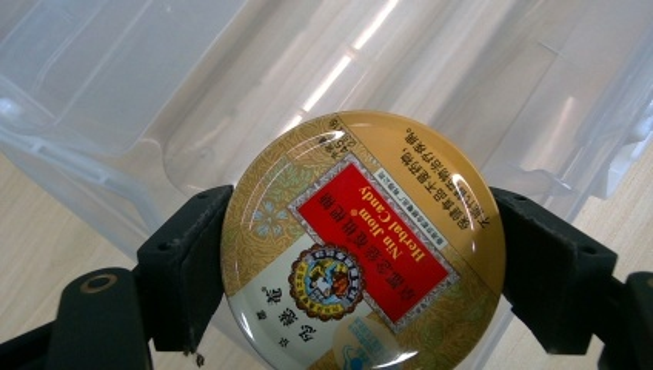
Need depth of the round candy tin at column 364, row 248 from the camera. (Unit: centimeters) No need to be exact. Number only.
8
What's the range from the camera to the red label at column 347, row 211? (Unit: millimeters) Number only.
77
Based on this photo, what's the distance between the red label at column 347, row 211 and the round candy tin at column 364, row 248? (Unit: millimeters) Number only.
9
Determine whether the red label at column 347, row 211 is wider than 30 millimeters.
no
